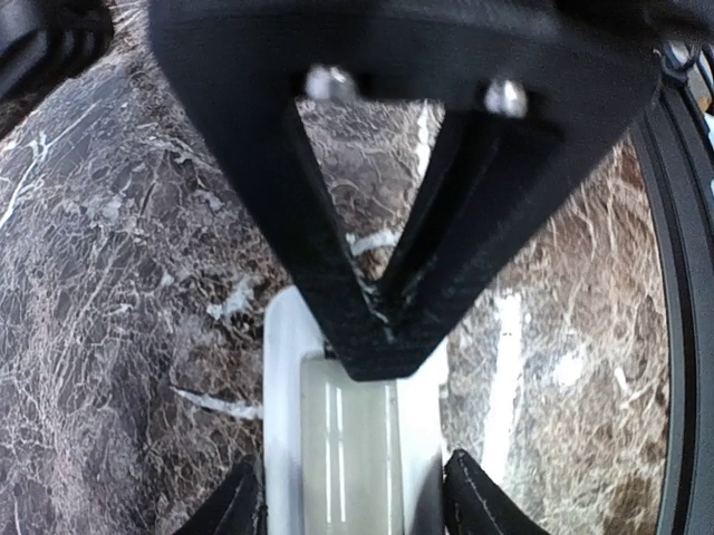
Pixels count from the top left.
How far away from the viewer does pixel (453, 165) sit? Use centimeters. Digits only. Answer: 7.1
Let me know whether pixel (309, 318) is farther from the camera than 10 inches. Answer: No
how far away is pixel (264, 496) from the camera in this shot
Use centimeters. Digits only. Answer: 9.0
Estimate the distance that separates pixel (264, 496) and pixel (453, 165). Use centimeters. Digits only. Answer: 9.4
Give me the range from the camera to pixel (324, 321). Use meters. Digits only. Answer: 0.069
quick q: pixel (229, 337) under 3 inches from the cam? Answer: No
